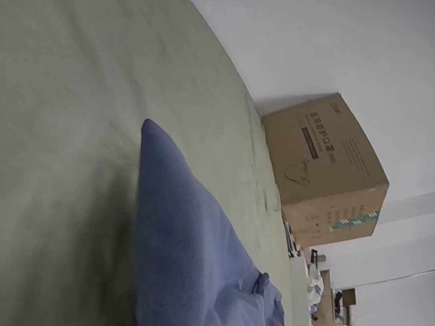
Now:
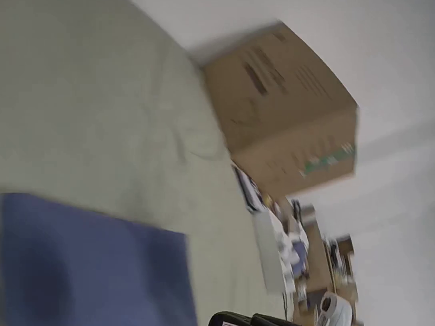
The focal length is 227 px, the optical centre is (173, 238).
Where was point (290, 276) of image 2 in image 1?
[310, 316]
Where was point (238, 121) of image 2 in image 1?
[290, 178]
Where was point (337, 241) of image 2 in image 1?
[342, 292]
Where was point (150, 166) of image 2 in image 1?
[257, 217]
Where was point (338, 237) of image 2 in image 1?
[344, 289]
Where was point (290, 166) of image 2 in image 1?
[323, 223]
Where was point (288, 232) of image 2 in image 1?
[310, 277]
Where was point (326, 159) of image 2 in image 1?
[353, 221]
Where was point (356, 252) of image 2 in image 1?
[357, 304]
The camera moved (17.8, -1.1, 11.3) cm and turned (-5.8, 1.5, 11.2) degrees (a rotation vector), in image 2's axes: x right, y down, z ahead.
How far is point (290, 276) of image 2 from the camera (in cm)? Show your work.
In image 1: (310, 316)
Lens distortion: too large to triangulate
Depth ≈ 75.2 cm
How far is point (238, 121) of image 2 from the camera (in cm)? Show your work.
In image 1: (290, 178)
Lens distortion: too large to triangulate
Depth ≈ 75.1 cm
